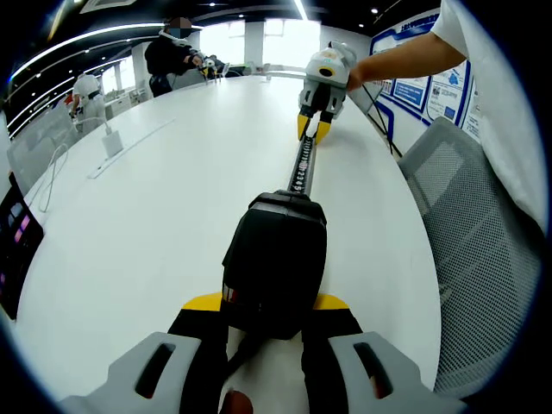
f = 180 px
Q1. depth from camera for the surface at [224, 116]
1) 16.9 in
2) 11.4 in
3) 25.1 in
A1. 1

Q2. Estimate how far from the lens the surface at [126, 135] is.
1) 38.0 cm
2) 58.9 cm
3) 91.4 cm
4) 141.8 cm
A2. 1

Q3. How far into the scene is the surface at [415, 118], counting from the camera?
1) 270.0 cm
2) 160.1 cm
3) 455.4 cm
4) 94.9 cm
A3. 2

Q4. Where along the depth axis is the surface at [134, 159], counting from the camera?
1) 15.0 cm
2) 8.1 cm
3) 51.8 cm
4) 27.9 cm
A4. 4

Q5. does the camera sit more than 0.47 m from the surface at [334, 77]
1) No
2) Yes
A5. 1

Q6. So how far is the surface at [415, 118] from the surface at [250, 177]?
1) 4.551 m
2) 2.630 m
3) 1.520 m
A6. 2

